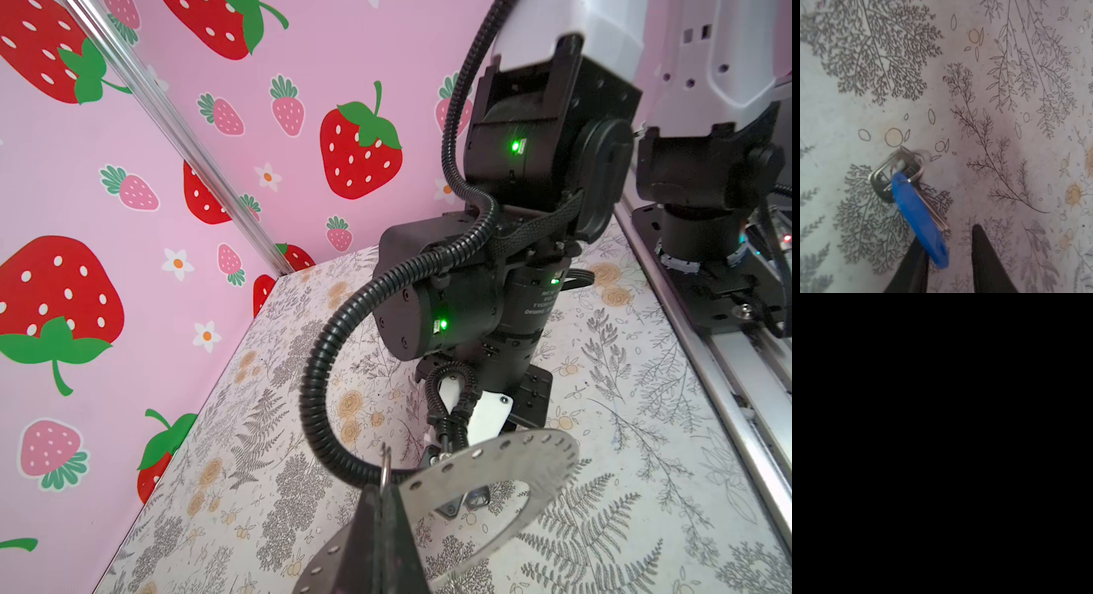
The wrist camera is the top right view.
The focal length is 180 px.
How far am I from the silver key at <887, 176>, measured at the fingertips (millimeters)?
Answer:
44
